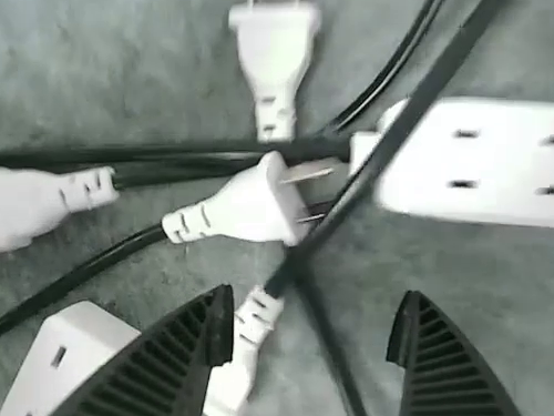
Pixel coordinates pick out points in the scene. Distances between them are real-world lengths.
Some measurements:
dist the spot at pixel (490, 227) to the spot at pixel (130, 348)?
approx 10.1 cm

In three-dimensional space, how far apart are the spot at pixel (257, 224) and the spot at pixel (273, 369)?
My estimate is 4.7 cm.

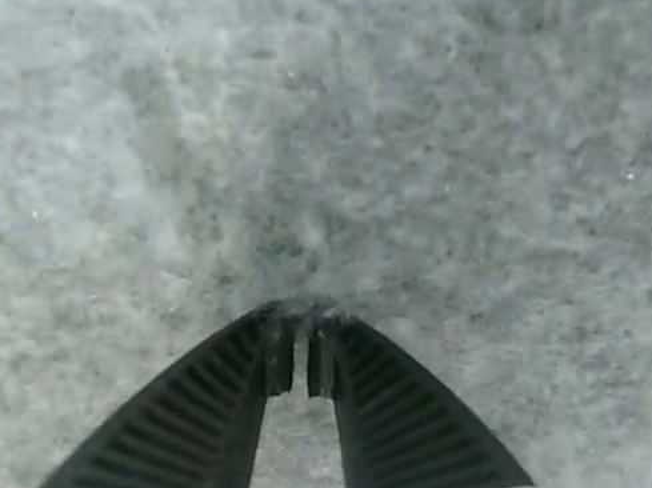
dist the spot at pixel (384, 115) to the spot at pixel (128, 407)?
approx 6.3 cm

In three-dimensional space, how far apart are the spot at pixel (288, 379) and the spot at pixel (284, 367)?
My estimate is 0.4 cm.

